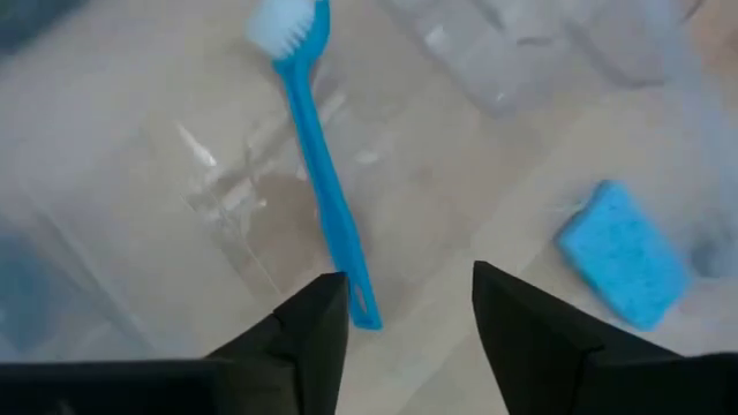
Prompt: depth from camera for point (211, 200)
No need to be exact.
Response: 212 mm.

Prompt: Next, the distance between point (486, 128) and point (618, 224). No need to be exact.
Response: 116 mm.

Prompt: What's the camera depth reading for point (618, 224)? No need to be exact.
Response: 259 mm.

Prompt: Estimate how far from the lens point (211, 189) is. No need to be exact.
Response: 211 mm.

Prompt: What's the depth to point (486, 128)? No need to be exact.
Response: 248 mm.

Prompt: What's the range from the camera to point (419, 141)? No need to be exact.
Response: 238 mm.

Prompt: What's the distance to point (379, 316) from the camera position? No need to be exact.
Response: 238 mm.

Prompt: distance from camera to point (353, 186)? No need to be exact.
Response: 230 mm.

